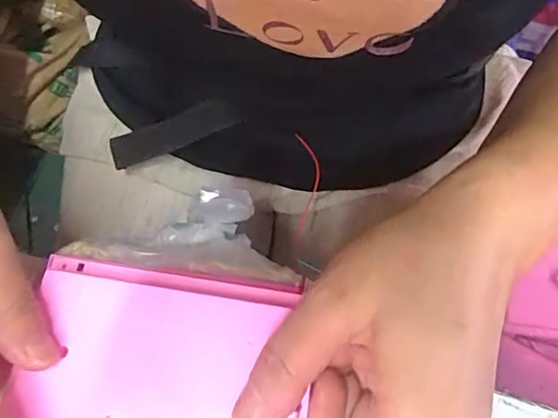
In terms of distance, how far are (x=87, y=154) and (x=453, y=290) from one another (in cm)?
30.2

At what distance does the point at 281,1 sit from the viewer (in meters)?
0.20

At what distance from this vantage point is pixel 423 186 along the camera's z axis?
395mm

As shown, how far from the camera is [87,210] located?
39.0 centimetres

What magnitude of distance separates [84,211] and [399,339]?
0.894 feet

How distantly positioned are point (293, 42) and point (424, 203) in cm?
8.8

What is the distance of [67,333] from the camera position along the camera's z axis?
0.23 meters

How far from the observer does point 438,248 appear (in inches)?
8.29

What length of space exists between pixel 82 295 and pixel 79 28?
2.513 feet

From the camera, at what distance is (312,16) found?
20.5cm

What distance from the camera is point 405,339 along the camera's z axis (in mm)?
196

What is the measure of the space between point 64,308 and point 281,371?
3.92 inches

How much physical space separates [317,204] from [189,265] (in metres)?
0.16

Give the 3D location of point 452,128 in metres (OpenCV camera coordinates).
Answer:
(0.127, -0.061, 0.404)

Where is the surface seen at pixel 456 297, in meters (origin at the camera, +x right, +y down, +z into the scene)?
(0.063, 0.030, 0.205)

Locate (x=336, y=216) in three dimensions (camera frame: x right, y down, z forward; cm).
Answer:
(4.2, 0.3, 41.1)

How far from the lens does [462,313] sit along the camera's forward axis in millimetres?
204

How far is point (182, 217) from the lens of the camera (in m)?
0.39
